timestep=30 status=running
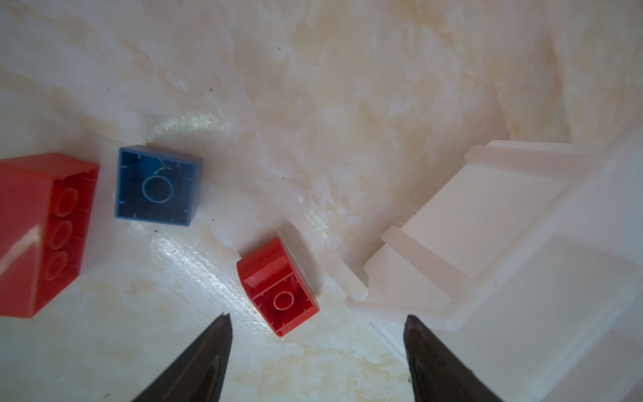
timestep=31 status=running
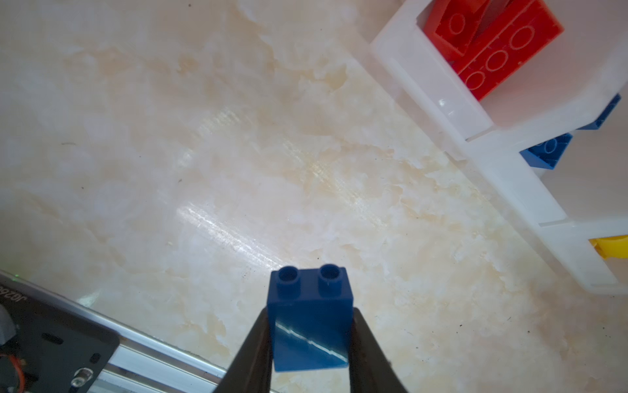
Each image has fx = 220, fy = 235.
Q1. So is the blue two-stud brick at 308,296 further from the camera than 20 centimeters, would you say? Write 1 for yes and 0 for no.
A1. 0

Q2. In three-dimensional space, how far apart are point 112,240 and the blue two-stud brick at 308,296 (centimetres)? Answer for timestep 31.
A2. ~18.8 centimeters

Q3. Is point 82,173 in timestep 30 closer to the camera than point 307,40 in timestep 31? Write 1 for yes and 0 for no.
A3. 1

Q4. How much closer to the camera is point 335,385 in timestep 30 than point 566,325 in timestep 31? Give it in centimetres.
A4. 9.2 centimeters

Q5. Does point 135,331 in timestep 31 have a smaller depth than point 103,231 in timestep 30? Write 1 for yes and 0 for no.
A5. 0

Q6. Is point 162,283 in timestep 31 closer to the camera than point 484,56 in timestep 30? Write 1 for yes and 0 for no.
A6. 0

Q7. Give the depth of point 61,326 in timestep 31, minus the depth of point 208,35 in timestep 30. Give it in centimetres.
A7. 6.4 centimeters

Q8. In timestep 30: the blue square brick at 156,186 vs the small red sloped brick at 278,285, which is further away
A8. the small red sloped brick

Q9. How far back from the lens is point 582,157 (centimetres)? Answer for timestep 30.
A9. ~12.2 centimeters

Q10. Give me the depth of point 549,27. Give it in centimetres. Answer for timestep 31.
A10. ~14.3 centimeters

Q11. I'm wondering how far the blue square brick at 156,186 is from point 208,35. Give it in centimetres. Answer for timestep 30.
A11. ~7.8 centimeters

